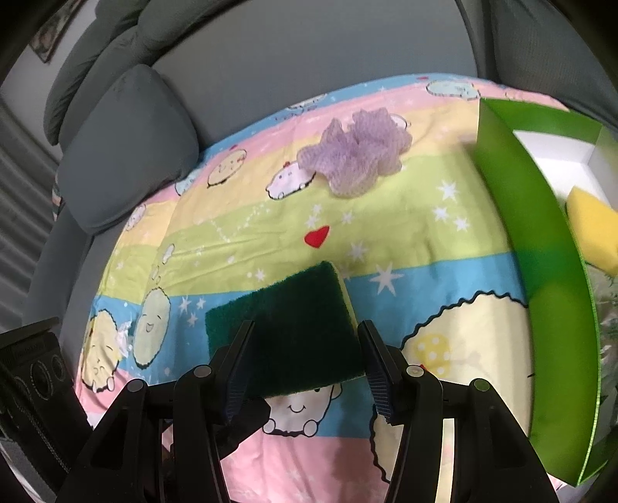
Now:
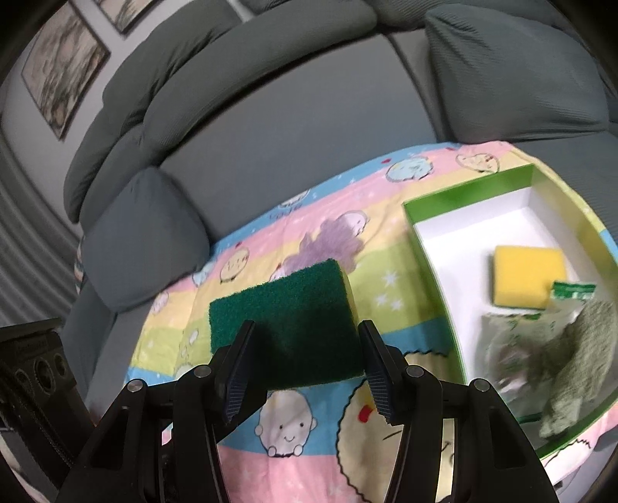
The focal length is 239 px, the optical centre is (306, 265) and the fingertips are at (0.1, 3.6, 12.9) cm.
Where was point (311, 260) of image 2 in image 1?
[339, 152]
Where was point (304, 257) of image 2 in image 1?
[328, 150]
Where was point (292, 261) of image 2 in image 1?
[311, 151]
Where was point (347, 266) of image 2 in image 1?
[391, 165]
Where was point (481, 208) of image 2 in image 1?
[551, 142]
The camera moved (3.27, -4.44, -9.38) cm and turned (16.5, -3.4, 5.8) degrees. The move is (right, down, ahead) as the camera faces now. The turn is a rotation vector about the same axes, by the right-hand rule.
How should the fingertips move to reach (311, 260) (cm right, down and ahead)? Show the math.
Same point in image 1: (339, 152)
Lens distortion: too large to triangulate
Depth by eye ~ 33.3 cm
Right of the camera = (x - centre x) * depth / focal length = (311 - 306) * 33.3 / 239 = 0.7 cm
Down from the camera = (y - centre y) * depth / focal length = (260 - 265) * 33.3 / 239 = -0.7 cm
From the fingertips = (right, down, depth) - fingertips = (0.7, -0.7, 33.3) - (0.1, 3.6, 12.9) = (0.6, -4.3, 20.4) cm
Between the fingers? no
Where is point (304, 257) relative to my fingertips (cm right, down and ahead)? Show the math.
Same point in image 1: (328, 150)
Lens distortion: too large to triangulate
Depth by eye ~ 34.4 cm
Right of the camera ~ -0.3 cm
Down from the camera ~ -1.0 cm
From the fingertips = (right, down, depth) - fingertips = (-0.3, -1.0, 34.4) - (0.1, 3.6, 12.9) = (-0.4, -4.6, 21.5) cm
Between the fingers? no
